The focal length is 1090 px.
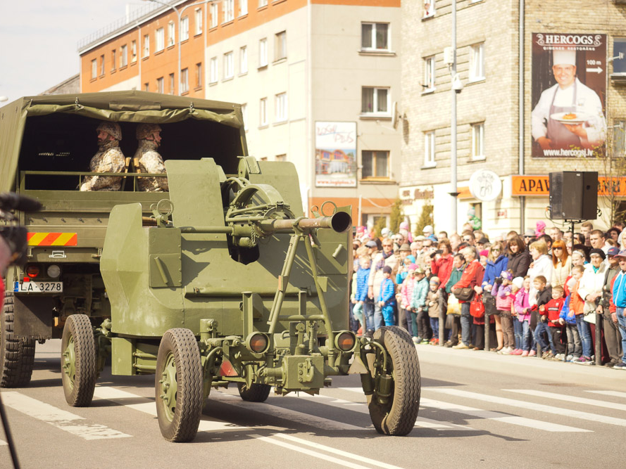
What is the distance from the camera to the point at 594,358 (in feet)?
53.0

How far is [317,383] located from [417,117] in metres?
34.2

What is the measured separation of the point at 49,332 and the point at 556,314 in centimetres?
776

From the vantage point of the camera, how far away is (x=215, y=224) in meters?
10.8

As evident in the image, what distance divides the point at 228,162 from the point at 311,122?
34.9 m

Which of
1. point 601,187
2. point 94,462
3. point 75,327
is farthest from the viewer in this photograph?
point 601,187

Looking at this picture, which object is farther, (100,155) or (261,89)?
(261,89)

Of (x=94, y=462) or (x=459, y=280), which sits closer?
(x=94, y=462)

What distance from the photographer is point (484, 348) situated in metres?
18.9

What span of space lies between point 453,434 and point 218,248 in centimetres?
288

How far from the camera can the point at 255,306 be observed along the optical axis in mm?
10300

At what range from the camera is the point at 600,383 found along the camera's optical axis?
14.8 metres

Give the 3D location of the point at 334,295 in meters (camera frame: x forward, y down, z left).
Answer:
(10.73, 0.61, -0.21)

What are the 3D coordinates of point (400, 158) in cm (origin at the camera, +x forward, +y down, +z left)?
(5023, -352, -404)

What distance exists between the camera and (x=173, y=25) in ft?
216

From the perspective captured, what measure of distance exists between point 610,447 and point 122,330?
4.84 m

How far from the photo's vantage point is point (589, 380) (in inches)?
591

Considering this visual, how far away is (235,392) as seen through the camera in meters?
13.5

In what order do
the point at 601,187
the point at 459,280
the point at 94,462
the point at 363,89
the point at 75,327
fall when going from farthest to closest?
1. the point at 363,89
2. the point at 601,187
3. the point at 459,280
4. the point at 75,327
5. the point at 94,462

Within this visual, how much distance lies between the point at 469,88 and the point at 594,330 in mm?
23729

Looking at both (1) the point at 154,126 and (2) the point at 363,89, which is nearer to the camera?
(1) the point at 154,126

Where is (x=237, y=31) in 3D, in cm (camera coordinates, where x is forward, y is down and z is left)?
(5715, -1071, 397)

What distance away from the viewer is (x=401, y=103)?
47165 mm
